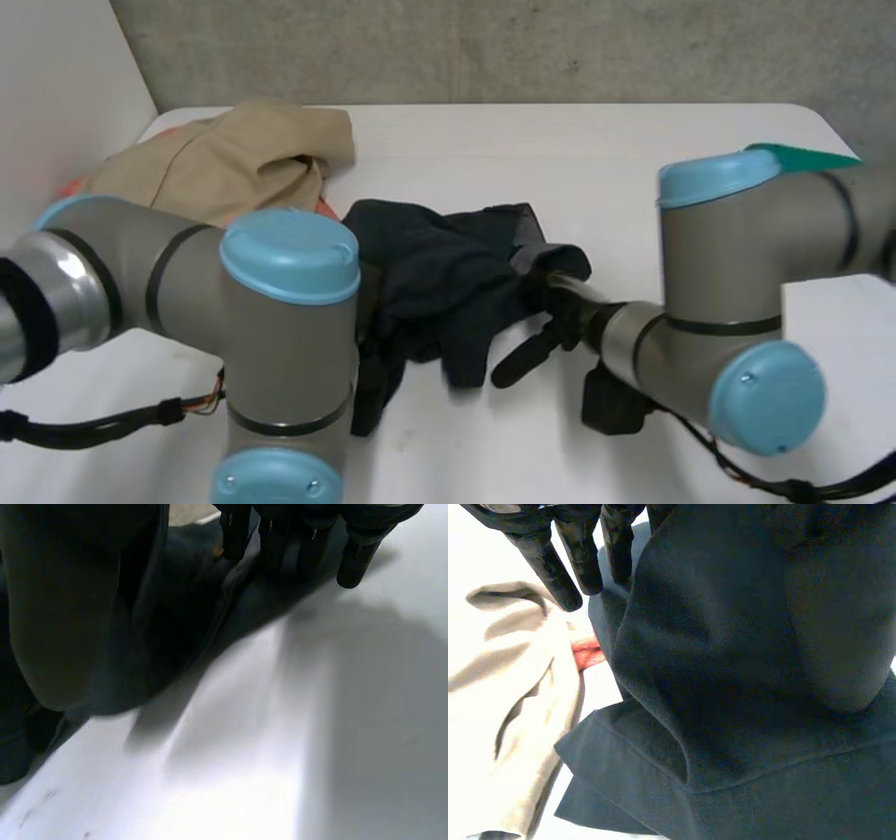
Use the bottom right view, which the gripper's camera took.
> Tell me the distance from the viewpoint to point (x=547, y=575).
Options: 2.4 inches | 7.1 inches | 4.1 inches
4.1 inches
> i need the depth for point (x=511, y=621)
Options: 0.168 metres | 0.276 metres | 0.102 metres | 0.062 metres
0.276 metres
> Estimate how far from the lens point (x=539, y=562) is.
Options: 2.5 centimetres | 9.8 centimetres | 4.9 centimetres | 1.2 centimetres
9.8 centimetres
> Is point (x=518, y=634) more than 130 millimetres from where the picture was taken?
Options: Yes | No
Yes
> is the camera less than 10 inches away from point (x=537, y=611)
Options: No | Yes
No
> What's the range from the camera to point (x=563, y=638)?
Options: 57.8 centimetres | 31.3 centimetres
31.3 centimetres
